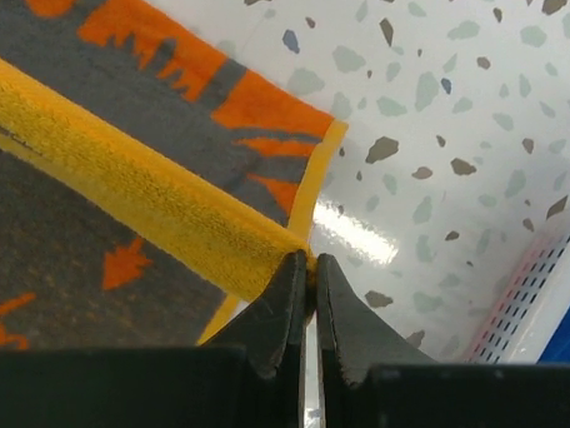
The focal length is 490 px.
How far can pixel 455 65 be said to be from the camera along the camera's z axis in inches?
12.92

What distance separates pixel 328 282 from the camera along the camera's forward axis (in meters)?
0.115

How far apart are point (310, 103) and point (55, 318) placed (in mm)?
206

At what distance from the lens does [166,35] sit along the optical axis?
0.996ft

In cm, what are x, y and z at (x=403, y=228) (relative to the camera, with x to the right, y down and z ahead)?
(8.0, 1.0, 33.0)

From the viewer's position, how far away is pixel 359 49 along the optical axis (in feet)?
1.052

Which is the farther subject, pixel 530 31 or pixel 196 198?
pixel 530 31

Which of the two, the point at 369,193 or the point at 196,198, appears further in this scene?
the point at 369,193

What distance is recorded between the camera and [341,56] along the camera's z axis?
0.320 meters

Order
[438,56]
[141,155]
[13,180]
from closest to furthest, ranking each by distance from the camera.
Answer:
[141,155] < [13,180] < [438,56]

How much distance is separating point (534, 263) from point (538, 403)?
320mm

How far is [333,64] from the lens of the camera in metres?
0.319

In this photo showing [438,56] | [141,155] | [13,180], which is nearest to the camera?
[141,155]

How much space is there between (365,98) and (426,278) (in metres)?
0.129

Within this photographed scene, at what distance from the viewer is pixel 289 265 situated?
130mm

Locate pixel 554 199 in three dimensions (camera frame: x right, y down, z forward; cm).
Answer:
(19.4, -1.0, 34.1)

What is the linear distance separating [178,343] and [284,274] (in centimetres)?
21.5

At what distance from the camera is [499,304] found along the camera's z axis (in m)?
0.336

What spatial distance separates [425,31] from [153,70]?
18.0 centimetres

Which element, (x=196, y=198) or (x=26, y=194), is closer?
(x=196, y=198)

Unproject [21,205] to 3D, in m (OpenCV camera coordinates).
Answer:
(-0.157, -0.005, 0.303)

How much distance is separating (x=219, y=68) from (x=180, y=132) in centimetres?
4.7

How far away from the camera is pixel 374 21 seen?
321 mm
